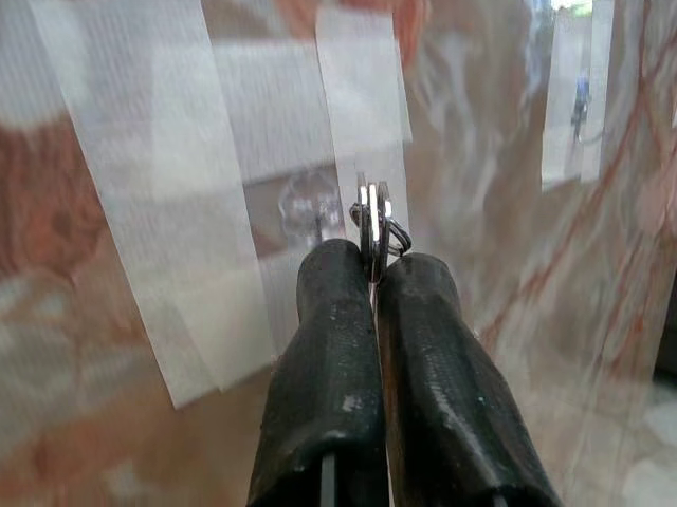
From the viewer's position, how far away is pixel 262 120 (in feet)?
0.361

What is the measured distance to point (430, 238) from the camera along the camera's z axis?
0.168 metres

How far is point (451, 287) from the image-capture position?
0.091 m

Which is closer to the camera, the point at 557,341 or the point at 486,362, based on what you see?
the point at 486,362

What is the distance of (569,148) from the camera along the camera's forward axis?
0.769ft

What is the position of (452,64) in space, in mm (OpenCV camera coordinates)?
(40, -68, 155)

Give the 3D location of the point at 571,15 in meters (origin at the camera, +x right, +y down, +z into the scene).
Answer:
(0.111, -0.114, 0.205)

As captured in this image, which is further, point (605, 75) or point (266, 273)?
point (605, 75)

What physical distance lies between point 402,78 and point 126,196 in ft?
0.304

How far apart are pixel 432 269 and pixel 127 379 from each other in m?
0.076

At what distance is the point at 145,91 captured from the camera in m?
0.091

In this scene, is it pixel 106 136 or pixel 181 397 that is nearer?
pixel 106 136

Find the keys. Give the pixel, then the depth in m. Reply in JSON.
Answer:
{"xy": [371, 222], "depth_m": 0.107}

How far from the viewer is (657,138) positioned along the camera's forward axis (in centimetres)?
35.5

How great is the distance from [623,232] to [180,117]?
368 millimetres

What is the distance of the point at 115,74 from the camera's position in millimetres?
86

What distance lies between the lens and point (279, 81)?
0.111 metres

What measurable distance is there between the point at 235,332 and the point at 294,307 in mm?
20
